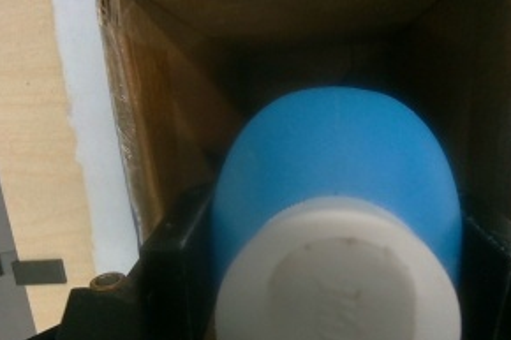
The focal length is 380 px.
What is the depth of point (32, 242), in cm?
30.7
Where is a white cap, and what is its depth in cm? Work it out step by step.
Pixel: (339, 326)
Edge pixels: (217, 302), (457, 302)
Apparent size = 457 − 217 = 240 px
Real size ≈ 4.1 cm
Distance = focal length × real size ÷ apparent size = 380 × 4.1 ÷ 240 = 6.5 cm
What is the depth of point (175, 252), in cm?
7.3
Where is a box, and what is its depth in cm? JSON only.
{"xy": [214, 48], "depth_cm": 17.0}
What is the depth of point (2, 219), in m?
1.033
